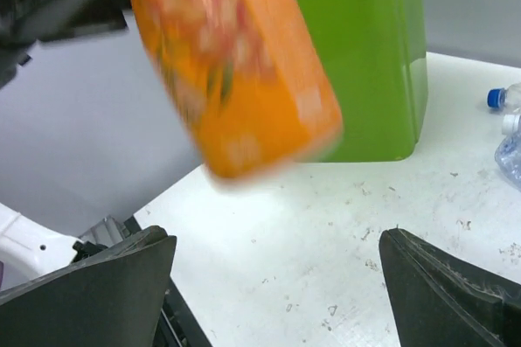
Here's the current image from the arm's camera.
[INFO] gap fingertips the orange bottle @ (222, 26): 7.7 centimetres
